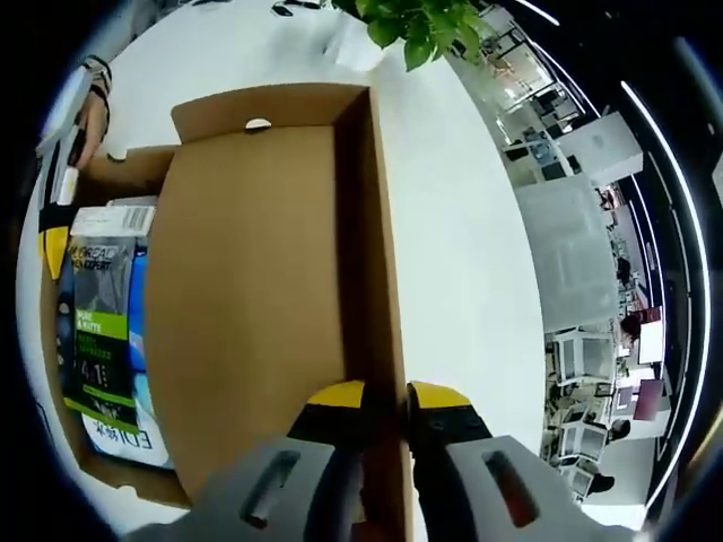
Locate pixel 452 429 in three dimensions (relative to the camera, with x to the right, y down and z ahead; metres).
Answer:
(0.025, 0.052, 0.066)

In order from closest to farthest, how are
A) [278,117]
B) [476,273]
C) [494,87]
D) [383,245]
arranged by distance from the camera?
[383,245]
[278,117]
[476,273]
[494,87]

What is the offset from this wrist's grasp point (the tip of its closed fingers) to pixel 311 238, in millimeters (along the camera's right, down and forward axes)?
(-49, -77, 2)

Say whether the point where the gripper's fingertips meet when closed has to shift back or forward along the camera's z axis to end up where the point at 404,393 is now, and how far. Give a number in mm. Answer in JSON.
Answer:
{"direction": "back", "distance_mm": 31}

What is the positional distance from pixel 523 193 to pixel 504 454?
76.4cm

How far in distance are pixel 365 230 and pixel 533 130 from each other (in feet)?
17.199

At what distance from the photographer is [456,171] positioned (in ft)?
1.466

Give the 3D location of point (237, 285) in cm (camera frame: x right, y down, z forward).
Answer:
(-7.7, 0.5, 11.5)

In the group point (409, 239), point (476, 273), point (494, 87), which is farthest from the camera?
point (494, 87)

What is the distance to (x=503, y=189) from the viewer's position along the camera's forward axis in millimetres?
558

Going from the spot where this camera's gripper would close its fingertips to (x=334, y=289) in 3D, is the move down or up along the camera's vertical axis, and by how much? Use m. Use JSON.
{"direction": "up", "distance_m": 0.048}

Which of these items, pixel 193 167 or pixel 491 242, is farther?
pixel 491 242

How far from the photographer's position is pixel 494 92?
3.419 metres

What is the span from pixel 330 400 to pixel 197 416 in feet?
0.316

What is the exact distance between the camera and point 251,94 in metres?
0.104

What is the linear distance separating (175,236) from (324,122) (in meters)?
0.129

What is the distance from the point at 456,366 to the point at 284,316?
0.304m

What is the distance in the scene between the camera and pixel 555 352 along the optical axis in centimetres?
154.2

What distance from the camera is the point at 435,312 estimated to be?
334 millimetres

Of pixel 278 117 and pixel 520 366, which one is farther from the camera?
pixel 520 366

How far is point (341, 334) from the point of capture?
0.408 feet

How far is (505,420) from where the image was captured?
38.8 centimetres

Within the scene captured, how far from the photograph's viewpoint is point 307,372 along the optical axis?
0.116 metres

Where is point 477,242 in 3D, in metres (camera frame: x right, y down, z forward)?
(0.190, -0.066, 0.426)

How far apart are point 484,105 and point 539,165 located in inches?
53.33

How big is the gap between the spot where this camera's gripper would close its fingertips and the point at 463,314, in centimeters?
27.0

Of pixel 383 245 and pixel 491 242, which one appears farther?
pixel 491 242
